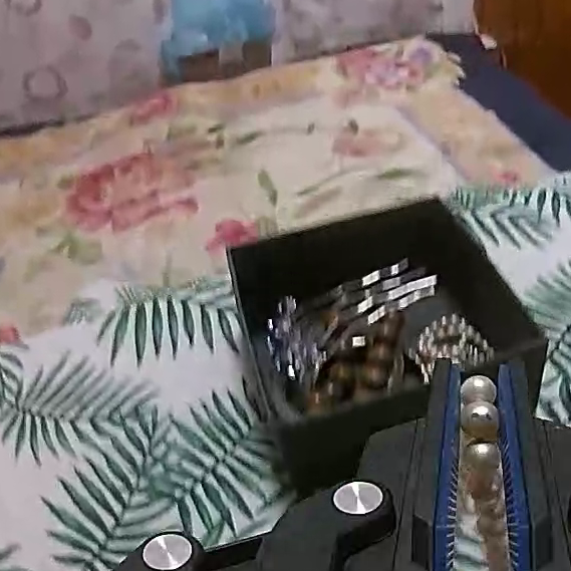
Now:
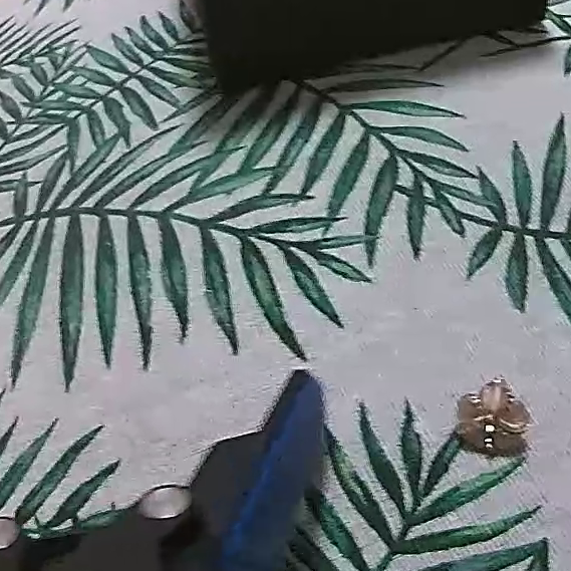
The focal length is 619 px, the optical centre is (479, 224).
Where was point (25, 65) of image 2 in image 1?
[119, 426]
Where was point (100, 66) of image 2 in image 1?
[189, 445]
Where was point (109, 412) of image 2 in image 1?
out of view
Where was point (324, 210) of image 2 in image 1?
out of view
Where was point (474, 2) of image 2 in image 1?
hidden
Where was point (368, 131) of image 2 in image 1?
hidden
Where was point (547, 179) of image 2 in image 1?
hidden
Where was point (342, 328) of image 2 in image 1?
out of view
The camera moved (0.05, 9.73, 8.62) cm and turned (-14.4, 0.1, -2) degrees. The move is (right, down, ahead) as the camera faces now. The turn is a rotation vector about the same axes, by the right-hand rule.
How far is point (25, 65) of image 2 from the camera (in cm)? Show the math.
Same point in image 1: (119, 426)
Lens distortion: too large to triangulate
Estimated depth ≈ 20.7 cm
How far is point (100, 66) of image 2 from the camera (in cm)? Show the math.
Same point in image 1: (189, 445)
Lens distortion: too large to triangulate
Estimated depth ≈ 20.6 cm
